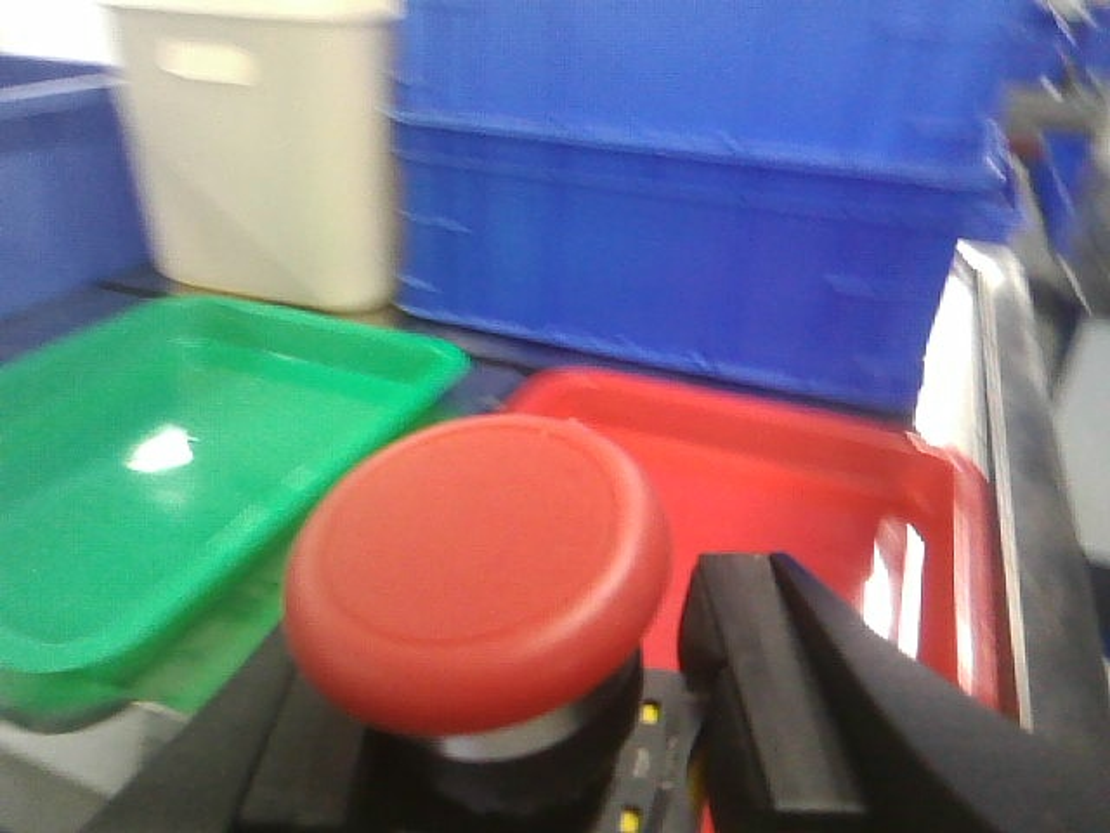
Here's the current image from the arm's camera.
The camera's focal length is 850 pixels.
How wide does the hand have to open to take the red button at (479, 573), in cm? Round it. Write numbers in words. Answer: Four centimetres.
